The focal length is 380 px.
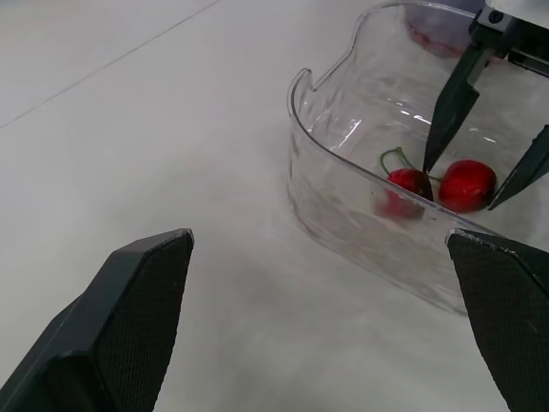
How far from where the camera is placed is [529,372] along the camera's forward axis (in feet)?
0.214

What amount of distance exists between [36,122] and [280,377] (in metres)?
0.223

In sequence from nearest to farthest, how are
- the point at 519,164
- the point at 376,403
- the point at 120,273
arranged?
the point at 120,273
the point at 376,403
the point at 519,164

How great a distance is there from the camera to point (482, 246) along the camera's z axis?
8.4cm

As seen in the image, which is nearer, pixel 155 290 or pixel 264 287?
pixel 155 290

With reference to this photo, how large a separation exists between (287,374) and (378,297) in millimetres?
59

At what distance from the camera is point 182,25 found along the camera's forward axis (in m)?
0.331

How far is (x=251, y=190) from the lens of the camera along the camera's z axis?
216 millimetres

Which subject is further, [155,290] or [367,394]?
[367,394]

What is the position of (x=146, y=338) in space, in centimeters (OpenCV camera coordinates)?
(-2.4, 2.5, 7.0)

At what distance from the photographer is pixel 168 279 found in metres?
0.083

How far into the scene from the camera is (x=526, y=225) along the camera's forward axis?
207 mm

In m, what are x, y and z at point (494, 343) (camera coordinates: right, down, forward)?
(0.047, 0.029, 0.076)

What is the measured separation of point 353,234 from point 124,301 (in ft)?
0.516

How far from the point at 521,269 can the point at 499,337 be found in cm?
1.6

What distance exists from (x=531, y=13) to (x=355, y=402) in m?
0.178

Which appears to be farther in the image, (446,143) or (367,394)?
(446,143)

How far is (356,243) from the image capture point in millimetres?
201

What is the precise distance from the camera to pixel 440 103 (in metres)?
0.218

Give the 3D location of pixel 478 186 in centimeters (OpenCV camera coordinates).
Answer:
(11.4, -1.1, 20.4)

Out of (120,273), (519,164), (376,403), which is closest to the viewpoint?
(120,273)

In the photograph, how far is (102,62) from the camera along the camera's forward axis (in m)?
0.292

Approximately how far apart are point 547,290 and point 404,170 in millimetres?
170
